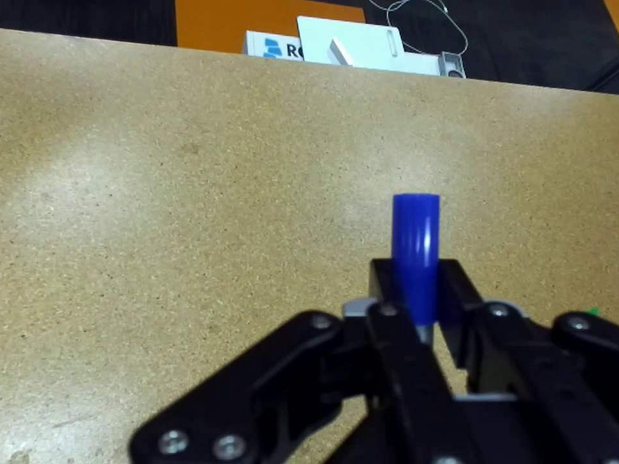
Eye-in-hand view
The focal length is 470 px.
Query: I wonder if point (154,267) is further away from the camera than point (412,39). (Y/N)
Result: N
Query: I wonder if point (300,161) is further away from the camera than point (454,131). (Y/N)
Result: N
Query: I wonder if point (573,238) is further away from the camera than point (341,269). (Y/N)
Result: Y
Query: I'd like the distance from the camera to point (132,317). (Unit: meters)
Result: 0.338 m
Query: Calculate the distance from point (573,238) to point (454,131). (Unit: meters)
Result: 0.172 m
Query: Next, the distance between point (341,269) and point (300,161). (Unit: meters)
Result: 0.106 m
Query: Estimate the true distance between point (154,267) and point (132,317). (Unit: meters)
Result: 0.039 m
